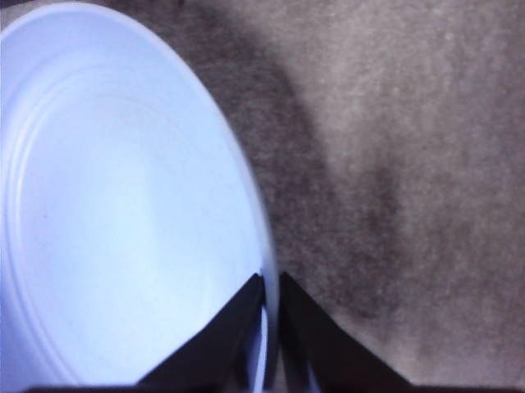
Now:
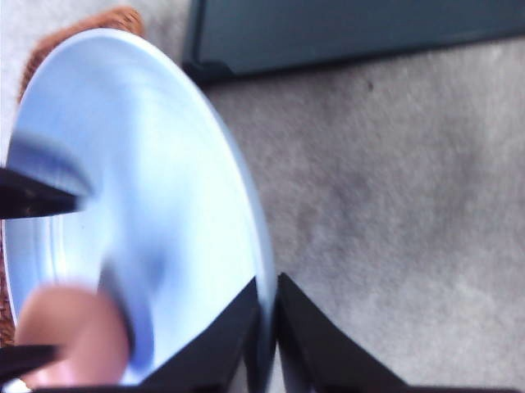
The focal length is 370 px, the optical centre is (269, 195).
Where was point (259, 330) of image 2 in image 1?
on the gripper
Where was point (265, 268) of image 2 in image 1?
moved
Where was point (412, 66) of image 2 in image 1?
out of view
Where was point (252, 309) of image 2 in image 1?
on the gripper
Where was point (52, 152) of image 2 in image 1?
out of view
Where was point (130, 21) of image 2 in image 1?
out of view
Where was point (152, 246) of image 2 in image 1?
out of view
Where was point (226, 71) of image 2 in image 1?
out of view
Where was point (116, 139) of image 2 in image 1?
out of view
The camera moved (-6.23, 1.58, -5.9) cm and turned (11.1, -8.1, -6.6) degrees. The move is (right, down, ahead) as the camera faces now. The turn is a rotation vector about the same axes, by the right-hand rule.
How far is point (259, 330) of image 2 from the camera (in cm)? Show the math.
Same point in image 1: it moves with the camera, so can't triangulate
Estimated depth: about 9.3 cm
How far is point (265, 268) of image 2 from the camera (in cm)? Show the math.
Same point in image 1: it moved, so can't triangulate
Estimated depth: about 9.6 cm
